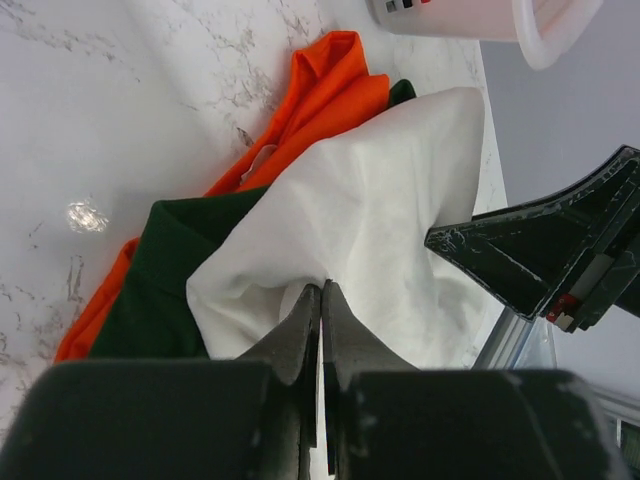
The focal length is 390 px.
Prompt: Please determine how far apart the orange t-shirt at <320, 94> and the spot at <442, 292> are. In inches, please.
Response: 5.9 in

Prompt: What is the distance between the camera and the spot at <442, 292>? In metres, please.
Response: 0.266 m

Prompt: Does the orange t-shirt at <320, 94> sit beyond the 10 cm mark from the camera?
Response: yes

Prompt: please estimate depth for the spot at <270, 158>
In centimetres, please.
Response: 19.9 cm

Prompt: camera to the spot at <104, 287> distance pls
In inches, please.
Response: 6.4 in

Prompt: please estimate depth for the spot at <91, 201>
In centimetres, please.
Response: 15.7 cm

